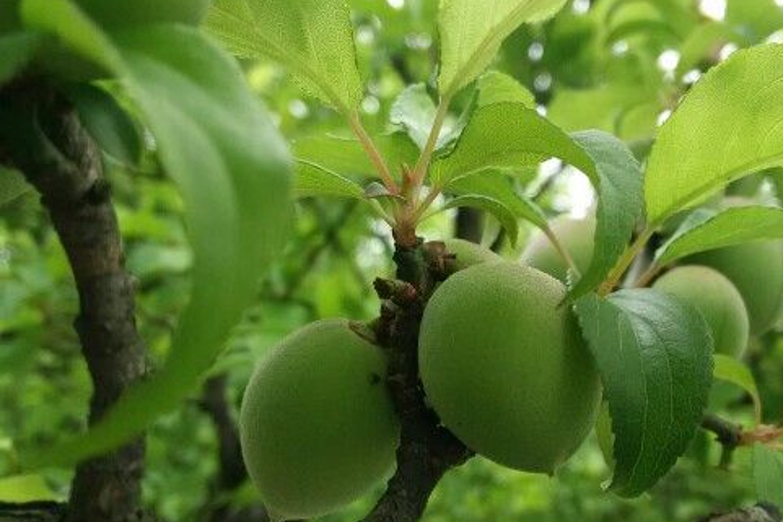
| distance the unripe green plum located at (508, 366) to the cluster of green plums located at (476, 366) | 5 millimeters |
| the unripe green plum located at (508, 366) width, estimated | 26 millimeters |
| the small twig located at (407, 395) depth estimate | 286 millimeters |
